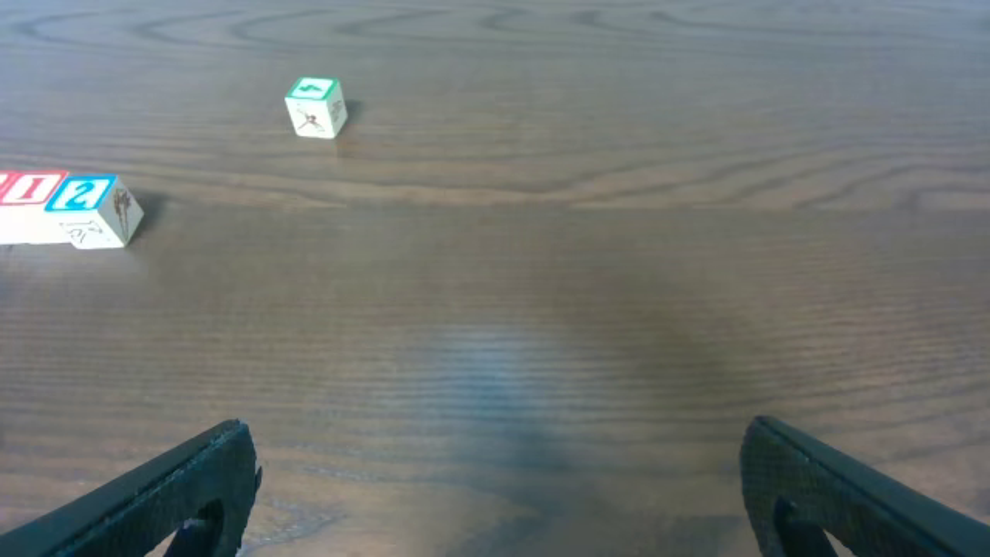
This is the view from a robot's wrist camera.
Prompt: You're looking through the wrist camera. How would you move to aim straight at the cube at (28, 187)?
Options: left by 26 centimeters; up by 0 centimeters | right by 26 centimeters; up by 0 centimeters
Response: left by 26 centimeters; up by 0 centimeters

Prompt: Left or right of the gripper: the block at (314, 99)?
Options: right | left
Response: left

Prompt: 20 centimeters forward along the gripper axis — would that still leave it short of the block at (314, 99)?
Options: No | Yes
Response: Yes

